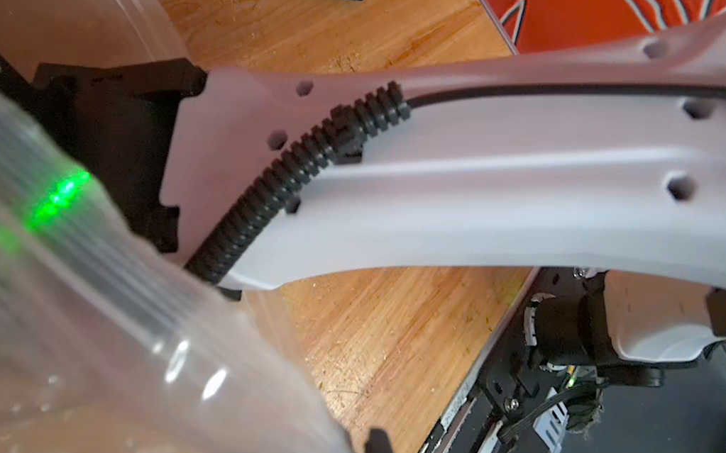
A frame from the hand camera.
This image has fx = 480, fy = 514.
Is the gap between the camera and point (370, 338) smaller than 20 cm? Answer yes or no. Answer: No.
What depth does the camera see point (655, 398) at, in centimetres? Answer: Measured from the camera, point (655, 398) is 60.1 cm away.
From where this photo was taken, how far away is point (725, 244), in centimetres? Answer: The z-distance from the camera to point (725, 244) is 10.8 cm.
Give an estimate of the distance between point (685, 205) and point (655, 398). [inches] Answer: Point (685, 205) and point (655, 398) sit about 23.7 in from each other.
